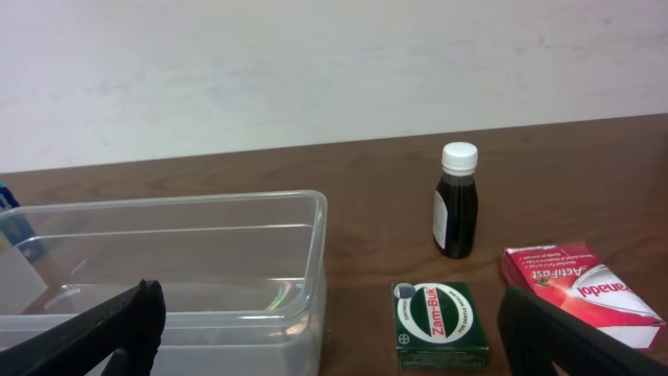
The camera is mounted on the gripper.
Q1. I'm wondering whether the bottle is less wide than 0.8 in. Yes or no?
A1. No.

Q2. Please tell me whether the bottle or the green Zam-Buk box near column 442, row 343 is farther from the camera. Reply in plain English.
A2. Comparing how far the bottle and the green Zam-Buk box near column 442, row 343 are from the camera, the farther is the bottle.

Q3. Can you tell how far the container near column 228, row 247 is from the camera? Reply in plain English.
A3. The range from the camera to the container near column 228, row 247 is 13.1 in.

